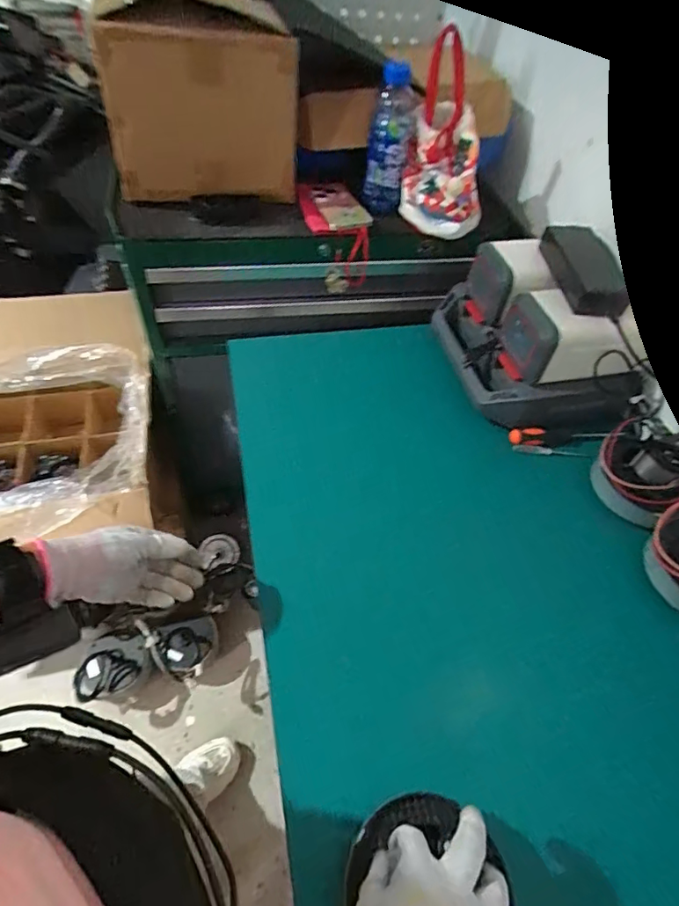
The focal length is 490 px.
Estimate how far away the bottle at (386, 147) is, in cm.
83.0
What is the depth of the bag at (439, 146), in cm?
81.2
